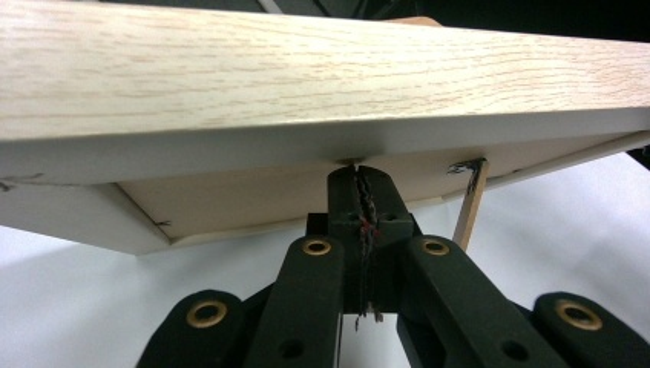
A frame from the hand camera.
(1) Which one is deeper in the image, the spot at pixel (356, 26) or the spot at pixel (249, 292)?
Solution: the spot at pixel (249, 292)
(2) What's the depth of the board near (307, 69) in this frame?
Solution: 71 mm
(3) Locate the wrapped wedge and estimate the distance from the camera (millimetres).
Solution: not visible
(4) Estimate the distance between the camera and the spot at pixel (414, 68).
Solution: 80 mm
